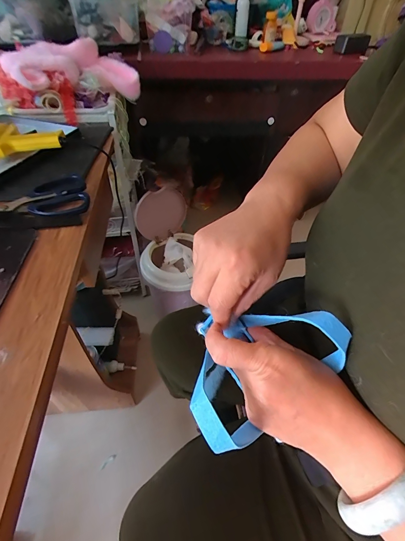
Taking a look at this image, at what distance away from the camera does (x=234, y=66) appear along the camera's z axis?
100.8cm

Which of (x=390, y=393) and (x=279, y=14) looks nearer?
(x=390, y=393)

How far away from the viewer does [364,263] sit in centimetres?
21.3

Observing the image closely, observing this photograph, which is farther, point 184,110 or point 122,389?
point 184,110

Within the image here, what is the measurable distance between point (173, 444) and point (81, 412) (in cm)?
29.7

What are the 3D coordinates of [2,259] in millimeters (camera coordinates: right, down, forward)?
(-227, -13, 321)

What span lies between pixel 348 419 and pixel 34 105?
33.73 inches

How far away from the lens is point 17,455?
0.649ft

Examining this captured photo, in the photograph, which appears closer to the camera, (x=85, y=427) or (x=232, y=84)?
(x=85, y=427)

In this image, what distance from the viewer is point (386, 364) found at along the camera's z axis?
0.601ft

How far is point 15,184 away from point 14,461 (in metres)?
0.370

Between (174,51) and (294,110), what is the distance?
1.636 feet

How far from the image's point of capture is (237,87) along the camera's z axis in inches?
40.88

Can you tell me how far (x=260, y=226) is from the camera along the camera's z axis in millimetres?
230

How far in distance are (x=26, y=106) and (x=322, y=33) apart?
47.51 inches

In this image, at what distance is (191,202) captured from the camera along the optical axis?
158.5 cm

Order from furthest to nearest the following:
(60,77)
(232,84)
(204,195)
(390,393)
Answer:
(204,195) → (232,84) → (60,77) → (390,393)

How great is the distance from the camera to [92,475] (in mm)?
759

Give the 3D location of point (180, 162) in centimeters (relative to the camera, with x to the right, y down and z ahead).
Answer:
(-11.2, -56.1, 146.7)

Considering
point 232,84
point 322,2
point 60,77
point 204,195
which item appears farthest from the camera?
point 204,195

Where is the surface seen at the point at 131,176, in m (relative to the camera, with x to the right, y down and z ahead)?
(-0.262, -0.349, 1.050)

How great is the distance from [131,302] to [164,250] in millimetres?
304

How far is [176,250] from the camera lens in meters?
0.944
